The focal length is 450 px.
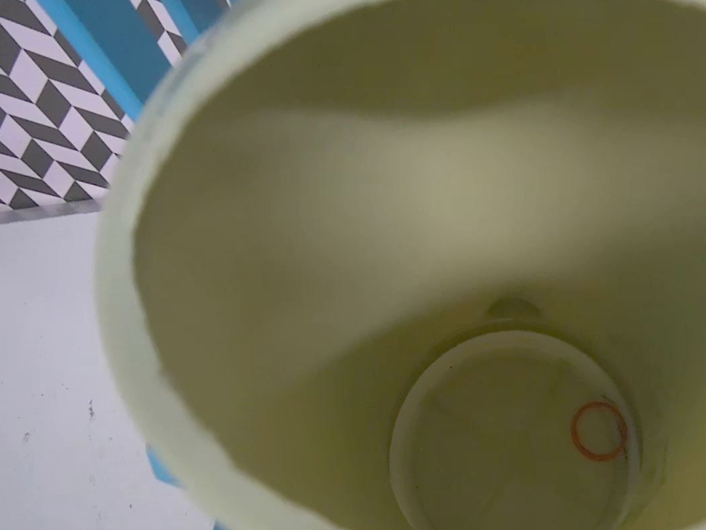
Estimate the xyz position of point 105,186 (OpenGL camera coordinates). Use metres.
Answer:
(-0.216, 0.061, -0.511)

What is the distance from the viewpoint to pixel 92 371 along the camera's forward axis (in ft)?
1.259

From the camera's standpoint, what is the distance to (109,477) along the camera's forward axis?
326 millimetres

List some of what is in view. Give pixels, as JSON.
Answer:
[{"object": "cream container", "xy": [503, 124]}]

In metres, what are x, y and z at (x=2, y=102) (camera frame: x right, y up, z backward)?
(-0.256, 0.110, -0.460)

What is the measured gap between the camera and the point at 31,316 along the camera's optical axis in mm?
437

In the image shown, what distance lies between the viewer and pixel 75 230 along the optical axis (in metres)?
0.490

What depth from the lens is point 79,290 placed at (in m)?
0.442

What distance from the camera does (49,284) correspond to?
45.5 cm

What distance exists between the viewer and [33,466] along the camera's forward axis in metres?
0.348

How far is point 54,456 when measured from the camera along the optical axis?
1.139ft
